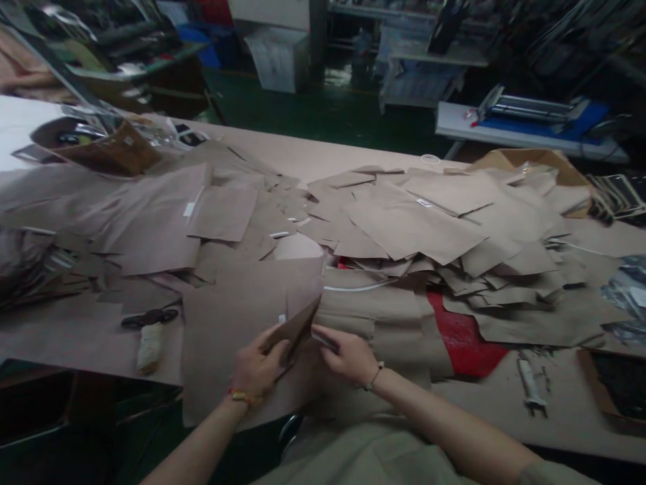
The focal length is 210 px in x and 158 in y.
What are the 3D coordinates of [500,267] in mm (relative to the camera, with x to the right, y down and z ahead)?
(465, 87, 518)

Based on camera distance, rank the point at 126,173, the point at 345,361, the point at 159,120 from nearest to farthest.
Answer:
the point at 345,361, the point at 126,173, the point at 159,120

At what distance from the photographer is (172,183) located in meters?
0.729

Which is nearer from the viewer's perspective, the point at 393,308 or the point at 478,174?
the point at 393,308

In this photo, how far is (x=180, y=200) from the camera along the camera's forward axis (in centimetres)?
68.1

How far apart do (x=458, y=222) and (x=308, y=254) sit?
449 mm

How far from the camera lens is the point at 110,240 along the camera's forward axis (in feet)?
2.069

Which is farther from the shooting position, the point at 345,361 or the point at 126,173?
the point at 126,173

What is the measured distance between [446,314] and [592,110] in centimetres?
186.9

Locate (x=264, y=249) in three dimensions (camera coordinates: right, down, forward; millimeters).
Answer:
(-172, 26, 660)

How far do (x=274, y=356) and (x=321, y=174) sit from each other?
0.803m

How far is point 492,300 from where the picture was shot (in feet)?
1.665

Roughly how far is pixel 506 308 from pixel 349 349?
442 millimetres

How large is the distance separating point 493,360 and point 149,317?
833 mm

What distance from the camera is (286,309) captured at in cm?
54.6

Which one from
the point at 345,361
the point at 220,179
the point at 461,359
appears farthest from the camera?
the point at 220,179

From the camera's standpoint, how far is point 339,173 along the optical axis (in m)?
0.883

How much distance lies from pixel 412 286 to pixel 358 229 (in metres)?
0.278

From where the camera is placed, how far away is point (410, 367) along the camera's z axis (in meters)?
0.467

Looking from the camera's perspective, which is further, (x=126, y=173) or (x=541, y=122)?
(x=541, y=122)

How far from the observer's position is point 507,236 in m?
0.524

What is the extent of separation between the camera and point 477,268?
52.2cm

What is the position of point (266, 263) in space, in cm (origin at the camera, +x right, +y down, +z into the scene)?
(-16.1, 8.0, 63.9)
